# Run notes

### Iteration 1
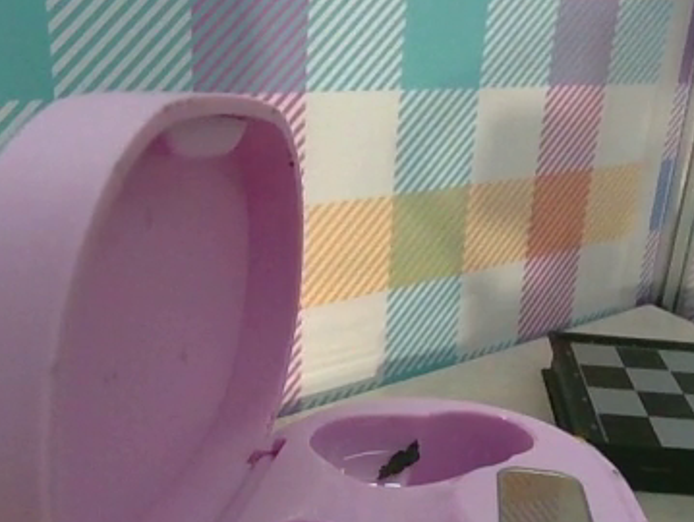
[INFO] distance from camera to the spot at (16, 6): 454 millimetres
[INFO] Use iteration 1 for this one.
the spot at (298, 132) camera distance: 579 millimetres
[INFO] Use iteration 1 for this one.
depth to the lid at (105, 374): 67 millimetres

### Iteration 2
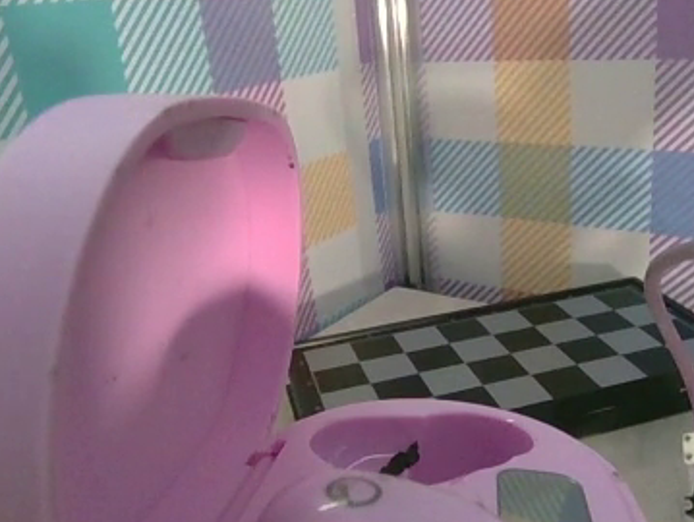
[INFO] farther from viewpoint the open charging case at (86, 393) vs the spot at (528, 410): The spot at (528, 410)
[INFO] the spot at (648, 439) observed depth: 549 millimetres
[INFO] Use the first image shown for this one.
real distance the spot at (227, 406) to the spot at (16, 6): 433 millimetres

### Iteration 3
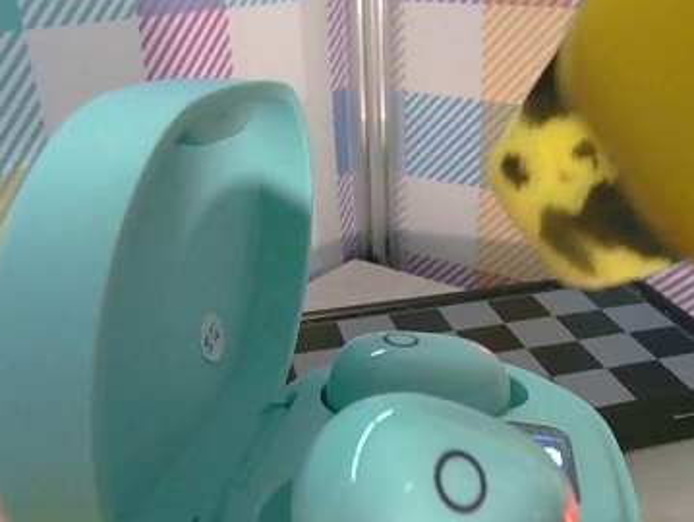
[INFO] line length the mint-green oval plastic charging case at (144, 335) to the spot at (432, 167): 737 millimetres
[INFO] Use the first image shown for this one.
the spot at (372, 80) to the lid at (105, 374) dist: 557 millimetres

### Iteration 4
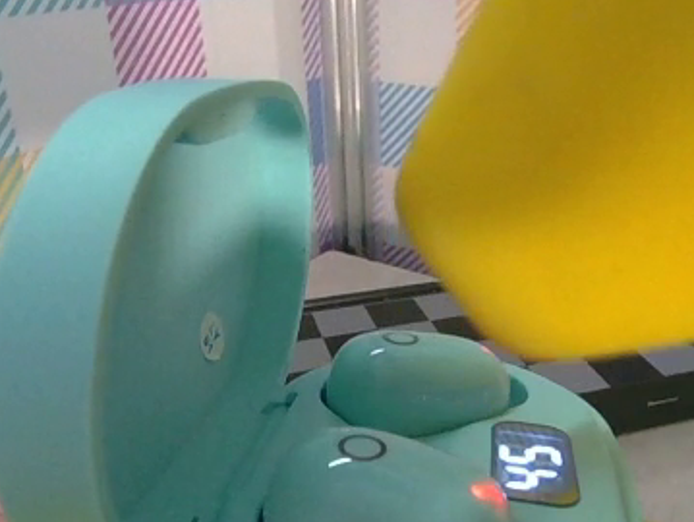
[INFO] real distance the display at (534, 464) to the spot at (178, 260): 39 millimetres
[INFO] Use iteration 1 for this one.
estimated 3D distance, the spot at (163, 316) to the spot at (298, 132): 513 millimetres
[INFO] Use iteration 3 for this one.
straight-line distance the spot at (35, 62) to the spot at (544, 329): 395 millimetres
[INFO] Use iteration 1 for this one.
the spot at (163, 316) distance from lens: 77 millimetres
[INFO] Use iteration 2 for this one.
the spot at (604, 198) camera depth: 783 millimetres
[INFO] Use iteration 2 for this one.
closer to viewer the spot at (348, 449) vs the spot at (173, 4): The spot at (348, 449)
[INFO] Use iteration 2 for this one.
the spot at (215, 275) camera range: 87 millimetres
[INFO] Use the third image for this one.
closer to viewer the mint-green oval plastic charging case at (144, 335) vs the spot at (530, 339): The mint-green oval plastic charging case at (144, 335)
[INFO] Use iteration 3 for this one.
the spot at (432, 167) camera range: 788 millimetres
